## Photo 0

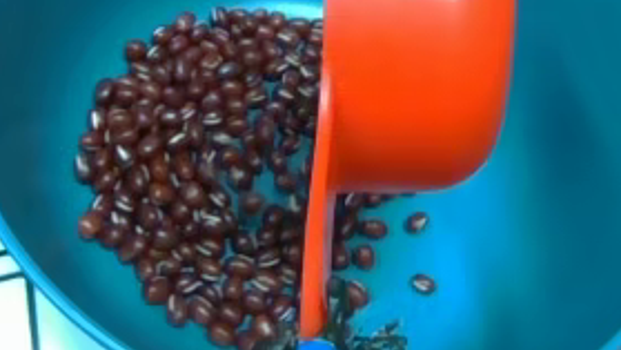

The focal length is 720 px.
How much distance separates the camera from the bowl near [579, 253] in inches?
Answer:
7.1in.
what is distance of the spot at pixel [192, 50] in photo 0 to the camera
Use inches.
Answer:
8.5in.
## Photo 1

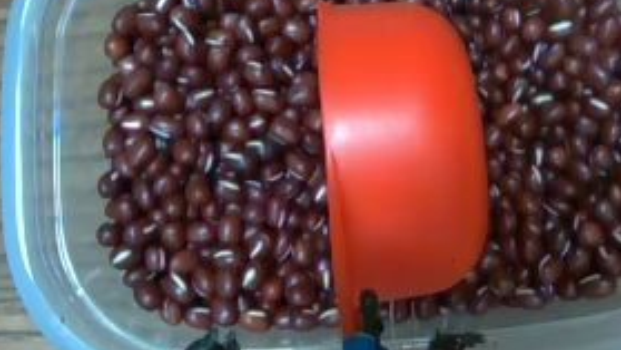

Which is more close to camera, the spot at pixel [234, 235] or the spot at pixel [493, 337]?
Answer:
The spot at pixel [493, 337].
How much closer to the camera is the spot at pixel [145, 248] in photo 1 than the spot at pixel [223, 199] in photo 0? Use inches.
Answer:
1.1in.
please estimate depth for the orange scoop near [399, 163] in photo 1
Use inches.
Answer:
5.0in.
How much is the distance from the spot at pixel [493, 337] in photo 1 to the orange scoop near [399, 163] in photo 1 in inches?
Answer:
1.8in.
